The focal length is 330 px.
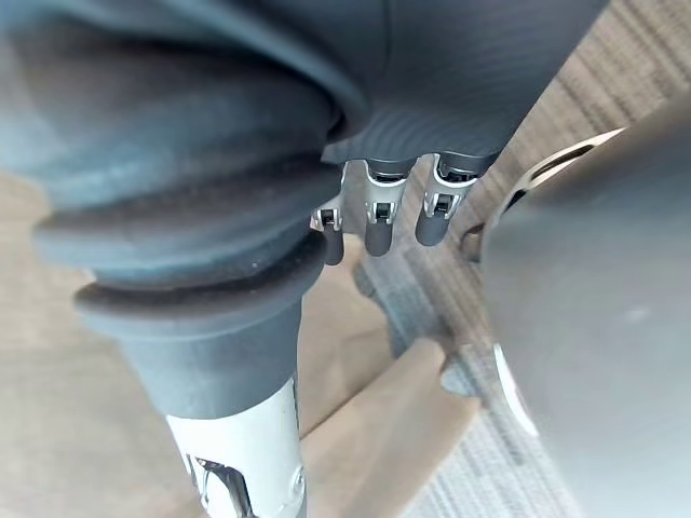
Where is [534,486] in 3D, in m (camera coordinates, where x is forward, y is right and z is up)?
(0.559, 0.340, -0.369)

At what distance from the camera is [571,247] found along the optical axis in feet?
0.422

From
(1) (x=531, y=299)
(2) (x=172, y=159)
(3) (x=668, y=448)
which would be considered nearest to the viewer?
(2) (x=172, y=159)

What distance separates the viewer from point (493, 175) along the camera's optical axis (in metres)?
0.570

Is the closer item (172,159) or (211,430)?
(172,159)

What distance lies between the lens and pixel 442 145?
8.4cm

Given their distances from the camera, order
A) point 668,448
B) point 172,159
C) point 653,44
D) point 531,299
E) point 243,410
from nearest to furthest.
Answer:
point 172,159, point 243,410, point 668,448, point 531,299, point 653,44

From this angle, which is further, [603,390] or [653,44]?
[653,44]

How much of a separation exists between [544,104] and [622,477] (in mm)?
593

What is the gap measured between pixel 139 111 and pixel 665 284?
0.457 feet

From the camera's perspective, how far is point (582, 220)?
126 millimetres

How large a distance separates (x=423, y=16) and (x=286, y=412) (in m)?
0.079

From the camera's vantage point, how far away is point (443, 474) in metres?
0.619

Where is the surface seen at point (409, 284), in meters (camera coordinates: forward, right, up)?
(0.638, 0.142, -0.025)

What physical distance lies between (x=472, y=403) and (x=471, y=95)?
24.98 inches

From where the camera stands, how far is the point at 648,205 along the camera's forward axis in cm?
10.5

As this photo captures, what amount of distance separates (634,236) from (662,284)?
1.8 centimetres

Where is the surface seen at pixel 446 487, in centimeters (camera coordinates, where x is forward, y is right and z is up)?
(61.5, 20.5, -40.7)

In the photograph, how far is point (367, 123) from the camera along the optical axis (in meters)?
0.070

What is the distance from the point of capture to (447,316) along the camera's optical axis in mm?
611

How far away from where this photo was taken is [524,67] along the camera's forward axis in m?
0.063

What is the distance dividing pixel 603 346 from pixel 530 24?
0.111 meters
